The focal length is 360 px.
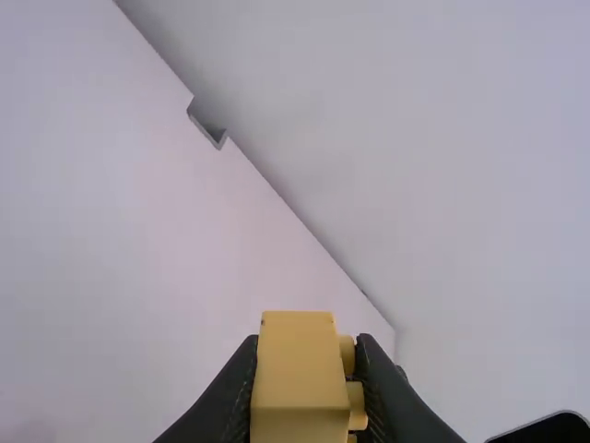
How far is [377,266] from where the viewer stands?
734mm

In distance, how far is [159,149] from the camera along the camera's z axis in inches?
15.17

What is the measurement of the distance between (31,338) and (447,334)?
91.5 centimetres

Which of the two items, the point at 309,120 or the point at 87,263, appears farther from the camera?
the point at 309,120

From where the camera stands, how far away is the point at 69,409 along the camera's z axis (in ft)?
0.939

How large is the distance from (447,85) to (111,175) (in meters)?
0.356

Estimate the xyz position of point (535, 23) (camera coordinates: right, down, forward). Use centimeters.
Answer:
(20.9, -18.1, 32.1)

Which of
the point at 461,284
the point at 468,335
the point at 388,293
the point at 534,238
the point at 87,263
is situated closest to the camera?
the point at 87,263

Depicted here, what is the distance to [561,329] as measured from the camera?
80.9 cm

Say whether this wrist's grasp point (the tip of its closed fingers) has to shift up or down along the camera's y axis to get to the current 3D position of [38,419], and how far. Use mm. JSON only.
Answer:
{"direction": "down", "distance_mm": 111}

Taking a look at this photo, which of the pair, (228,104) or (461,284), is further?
(461,284)

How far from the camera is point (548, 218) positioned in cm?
52.3

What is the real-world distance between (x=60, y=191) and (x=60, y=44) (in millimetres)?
129

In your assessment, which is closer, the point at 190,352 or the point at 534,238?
the point at 190,352

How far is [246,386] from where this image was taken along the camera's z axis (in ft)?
0.222

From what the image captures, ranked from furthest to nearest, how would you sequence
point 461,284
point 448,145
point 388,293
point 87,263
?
point 388,293 > point 461,284 > point 448,145 > point 87,263

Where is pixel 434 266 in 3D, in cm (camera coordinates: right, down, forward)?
(25.4, 8.0, 69.4)

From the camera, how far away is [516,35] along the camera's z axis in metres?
0.332

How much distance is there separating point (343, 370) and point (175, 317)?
1.115 feet

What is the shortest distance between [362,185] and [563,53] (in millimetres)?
281

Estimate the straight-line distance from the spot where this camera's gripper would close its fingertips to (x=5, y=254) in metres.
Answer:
0.274

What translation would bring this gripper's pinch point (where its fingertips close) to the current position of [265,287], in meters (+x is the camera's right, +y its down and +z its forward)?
(-0.054, 0.056, 0.428)

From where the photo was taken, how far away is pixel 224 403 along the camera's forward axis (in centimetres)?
6.0

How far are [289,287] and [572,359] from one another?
69.3cm

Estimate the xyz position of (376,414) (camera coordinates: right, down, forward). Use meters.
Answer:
(0.013, 0.034, 0.064)

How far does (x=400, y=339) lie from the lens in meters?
0.998

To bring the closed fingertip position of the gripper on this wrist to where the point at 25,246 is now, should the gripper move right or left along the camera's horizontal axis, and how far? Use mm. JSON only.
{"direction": "left", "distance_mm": 211}
